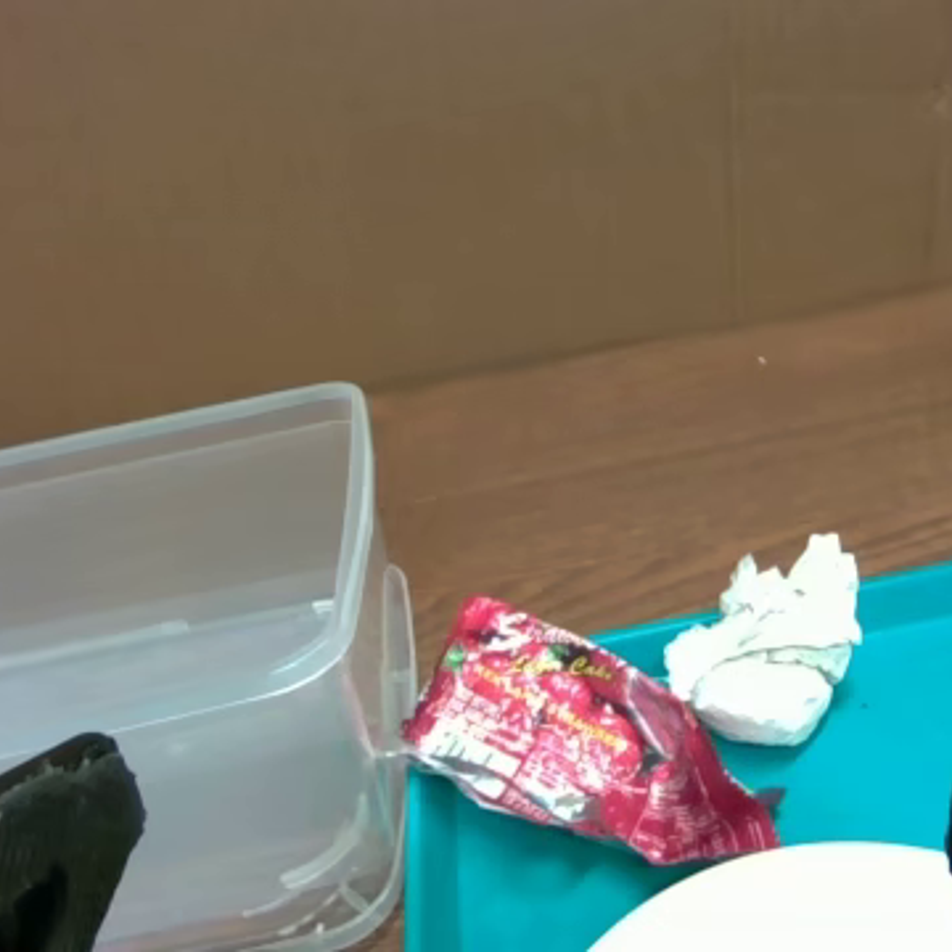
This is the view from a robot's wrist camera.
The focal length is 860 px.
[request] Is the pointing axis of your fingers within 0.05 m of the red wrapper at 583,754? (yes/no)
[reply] No.
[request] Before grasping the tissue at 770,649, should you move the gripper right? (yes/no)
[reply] Yes.
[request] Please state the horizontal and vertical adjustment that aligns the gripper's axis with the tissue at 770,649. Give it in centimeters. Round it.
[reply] The sideways and vertical offset from the gripper's axis to the tissue at 770,649 is 8 cm to the right and 11 cm down.
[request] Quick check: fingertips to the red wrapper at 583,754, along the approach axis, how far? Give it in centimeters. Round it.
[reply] 14 cm more.
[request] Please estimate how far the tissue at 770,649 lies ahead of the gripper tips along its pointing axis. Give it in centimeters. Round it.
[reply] Roughly 16 cm ahead of the tips.
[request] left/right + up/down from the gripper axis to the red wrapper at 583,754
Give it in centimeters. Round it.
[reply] It's 1 cm to the right and 13 cm down.
